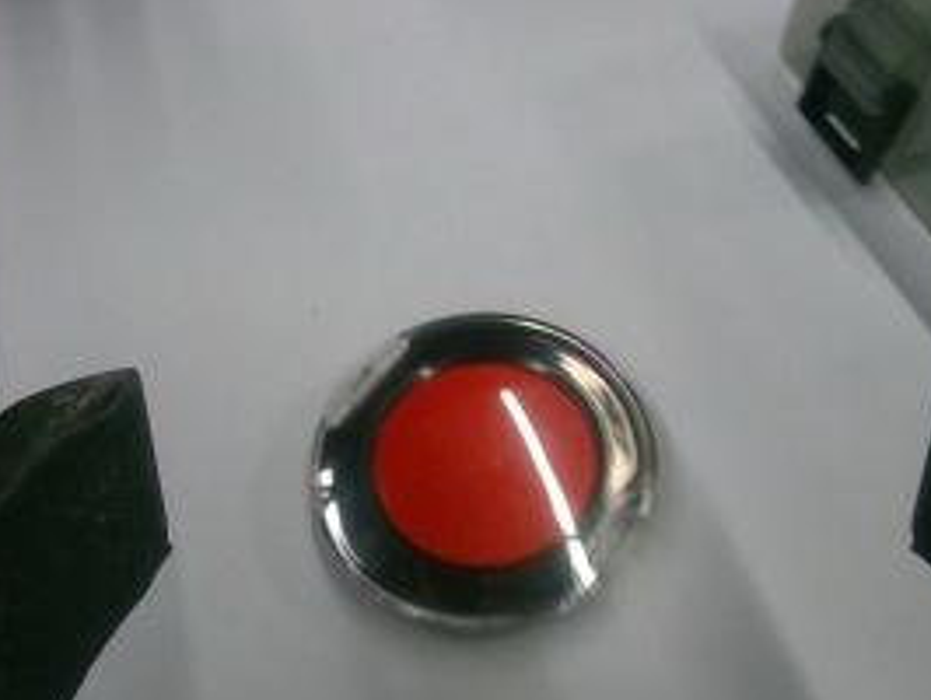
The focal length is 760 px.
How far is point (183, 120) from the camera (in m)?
0.198
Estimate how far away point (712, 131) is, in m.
0.186
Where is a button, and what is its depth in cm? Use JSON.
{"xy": [484, 460], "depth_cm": 13.8}
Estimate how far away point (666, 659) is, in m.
0.126
